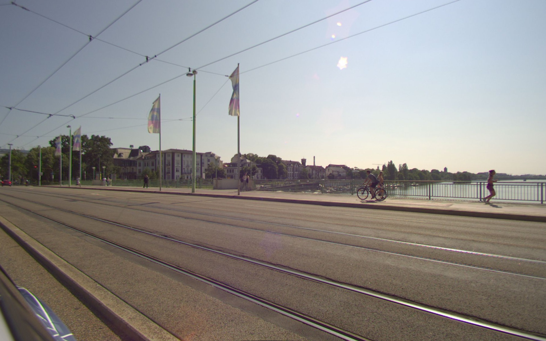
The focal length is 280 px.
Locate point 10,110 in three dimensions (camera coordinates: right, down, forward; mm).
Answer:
(-14942, -3355, 16440)

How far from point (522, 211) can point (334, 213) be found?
7.29m

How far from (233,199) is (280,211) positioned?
8.70 meters

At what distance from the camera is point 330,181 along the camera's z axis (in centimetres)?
2164

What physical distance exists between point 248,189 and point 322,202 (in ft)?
39.4

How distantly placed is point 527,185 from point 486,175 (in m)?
2.40

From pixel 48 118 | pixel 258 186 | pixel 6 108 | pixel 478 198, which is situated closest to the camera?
pixel 478 198

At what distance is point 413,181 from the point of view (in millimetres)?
17755

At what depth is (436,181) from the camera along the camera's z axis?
55.7 feet

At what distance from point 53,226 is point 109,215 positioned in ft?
7.22

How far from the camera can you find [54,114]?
1694cm

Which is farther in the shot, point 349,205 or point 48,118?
point 48,118

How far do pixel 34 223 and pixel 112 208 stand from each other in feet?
14.0

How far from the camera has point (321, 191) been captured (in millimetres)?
22047

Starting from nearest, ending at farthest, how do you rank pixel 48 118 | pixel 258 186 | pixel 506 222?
pixel 506 222
pixel 48 118
pixel 258 186

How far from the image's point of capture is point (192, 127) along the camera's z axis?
25.6 metres

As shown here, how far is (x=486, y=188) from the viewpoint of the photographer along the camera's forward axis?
1397cm

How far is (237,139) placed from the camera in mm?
21624

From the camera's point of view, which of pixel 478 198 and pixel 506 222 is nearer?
pixel 506 222

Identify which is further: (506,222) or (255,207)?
(255,207)

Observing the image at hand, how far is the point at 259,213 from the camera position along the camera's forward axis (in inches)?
475

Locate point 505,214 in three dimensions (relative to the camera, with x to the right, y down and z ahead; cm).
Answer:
(908, 169, 1086)

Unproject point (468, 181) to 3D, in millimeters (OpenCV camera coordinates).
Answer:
(11201, 661, 15899)
